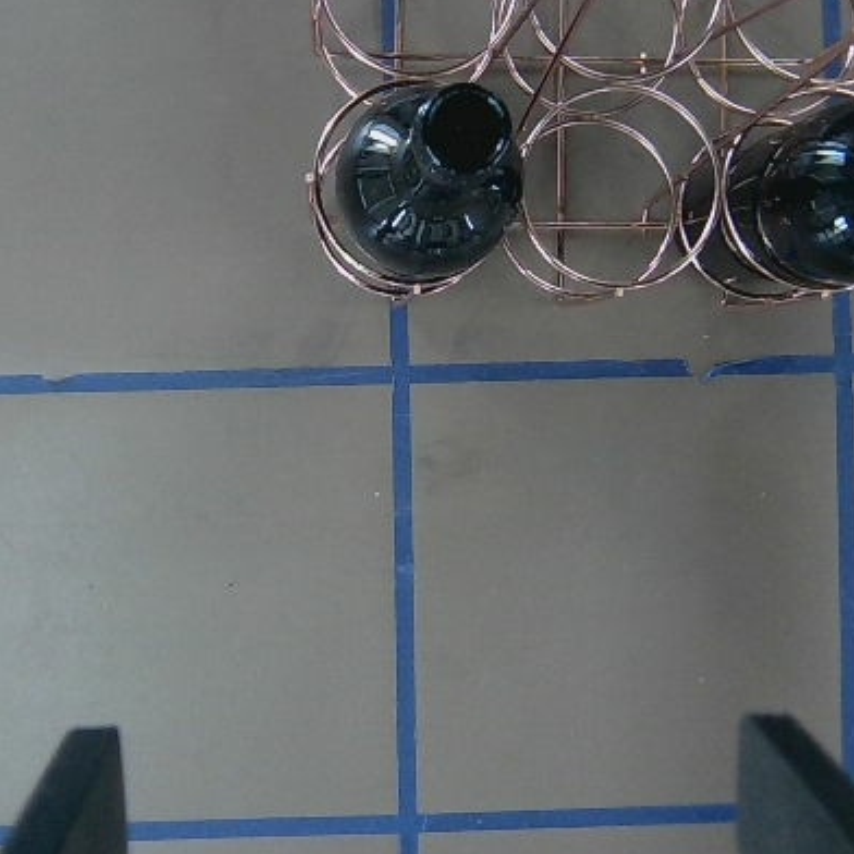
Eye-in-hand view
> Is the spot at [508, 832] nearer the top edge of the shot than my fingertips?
No
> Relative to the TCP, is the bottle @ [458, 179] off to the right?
Yes
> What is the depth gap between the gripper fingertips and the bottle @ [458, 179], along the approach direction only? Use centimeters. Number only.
14.0
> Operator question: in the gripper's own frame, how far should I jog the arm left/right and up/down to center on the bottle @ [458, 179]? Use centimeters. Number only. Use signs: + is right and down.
[1.9, -10.1]
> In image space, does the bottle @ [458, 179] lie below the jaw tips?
No
